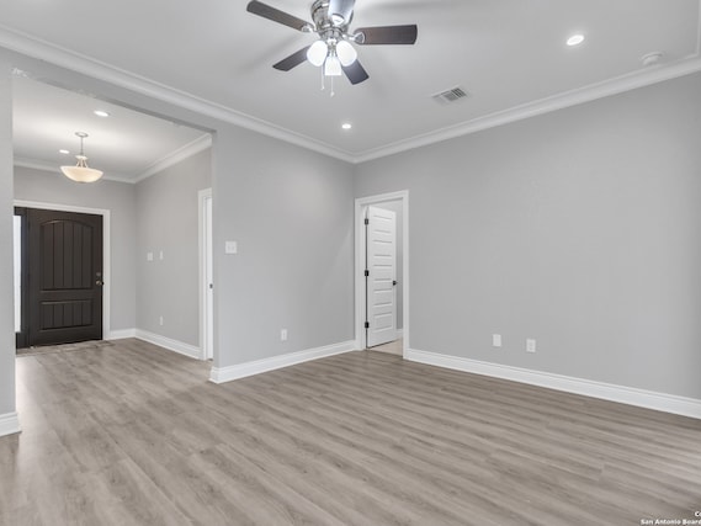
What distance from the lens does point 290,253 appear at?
4.55m

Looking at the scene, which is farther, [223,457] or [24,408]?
[24,408]

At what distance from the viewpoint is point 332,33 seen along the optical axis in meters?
2.27

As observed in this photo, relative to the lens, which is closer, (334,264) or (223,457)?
(223,457)

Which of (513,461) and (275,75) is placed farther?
(275,75)

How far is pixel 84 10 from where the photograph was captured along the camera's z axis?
232 cm

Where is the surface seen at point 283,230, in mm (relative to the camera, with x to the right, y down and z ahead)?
(-840, -404, 4481)

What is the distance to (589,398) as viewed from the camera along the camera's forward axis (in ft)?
10.6

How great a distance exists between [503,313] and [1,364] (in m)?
4.36

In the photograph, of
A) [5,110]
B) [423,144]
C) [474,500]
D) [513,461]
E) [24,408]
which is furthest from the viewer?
[423,144]

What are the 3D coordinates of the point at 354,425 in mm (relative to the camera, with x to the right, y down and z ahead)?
(29, 1251, 2726)

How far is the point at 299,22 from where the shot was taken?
6.89ft

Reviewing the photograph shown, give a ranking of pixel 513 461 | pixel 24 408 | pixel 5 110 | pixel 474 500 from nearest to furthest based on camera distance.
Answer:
pixel 474 500, pixel 513 461, pixel 5 110, pixel 24 408

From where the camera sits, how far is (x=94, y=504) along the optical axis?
5.98 ft

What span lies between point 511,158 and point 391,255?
2.54 m

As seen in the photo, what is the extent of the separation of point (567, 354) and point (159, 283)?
5.71m

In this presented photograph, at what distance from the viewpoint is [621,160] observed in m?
3.15

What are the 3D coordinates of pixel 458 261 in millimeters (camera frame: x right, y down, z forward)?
(1297, -15, 4235)

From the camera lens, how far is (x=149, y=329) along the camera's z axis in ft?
19.7

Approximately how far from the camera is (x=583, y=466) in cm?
213

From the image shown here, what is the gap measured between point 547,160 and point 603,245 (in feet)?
3.28

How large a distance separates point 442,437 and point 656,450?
136 centimetres

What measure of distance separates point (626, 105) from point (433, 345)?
3.11 m
